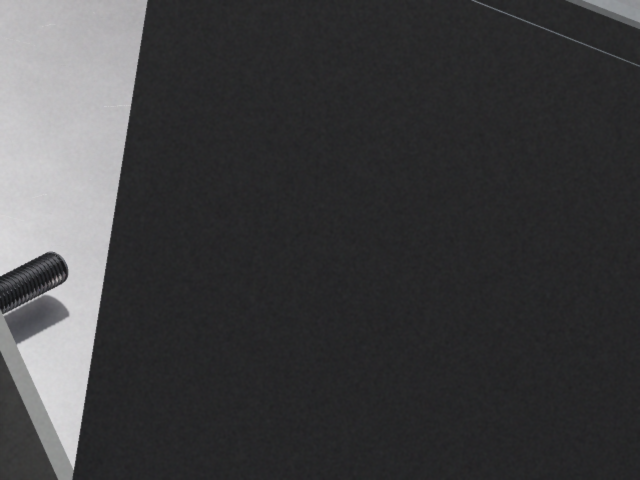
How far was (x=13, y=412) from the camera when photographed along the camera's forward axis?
104.5 cm

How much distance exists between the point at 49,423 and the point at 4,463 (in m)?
0.042

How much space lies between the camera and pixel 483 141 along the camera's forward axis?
66.4cm

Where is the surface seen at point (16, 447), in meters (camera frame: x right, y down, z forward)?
(-0.107, 0.073, 1.042)

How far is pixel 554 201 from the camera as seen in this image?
660 mm

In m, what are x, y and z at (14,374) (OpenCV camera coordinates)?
(-0.108, 0.048, 1.047)

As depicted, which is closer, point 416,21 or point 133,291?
point 416,21

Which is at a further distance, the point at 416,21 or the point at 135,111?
the point at 135,111

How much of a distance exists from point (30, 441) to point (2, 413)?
36mm

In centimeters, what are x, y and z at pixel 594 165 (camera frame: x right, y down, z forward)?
(6.0, -1.6, 65.1)

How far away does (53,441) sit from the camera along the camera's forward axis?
1015 millimetres

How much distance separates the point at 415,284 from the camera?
687 millimetres

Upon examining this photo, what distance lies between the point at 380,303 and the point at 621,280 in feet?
0.210

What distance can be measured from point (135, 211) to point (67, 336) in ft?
1.927

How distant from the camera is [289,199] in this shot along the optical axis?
2.284 ft

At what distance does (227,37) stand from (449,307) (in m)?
0.081

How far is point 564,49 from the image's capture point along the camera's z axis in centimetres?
64.5

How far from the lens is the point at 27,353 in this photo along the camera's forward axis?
1.285 m

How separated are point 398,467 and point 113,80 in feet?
2.749

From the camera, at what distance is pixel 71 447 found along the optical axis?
122.8cm
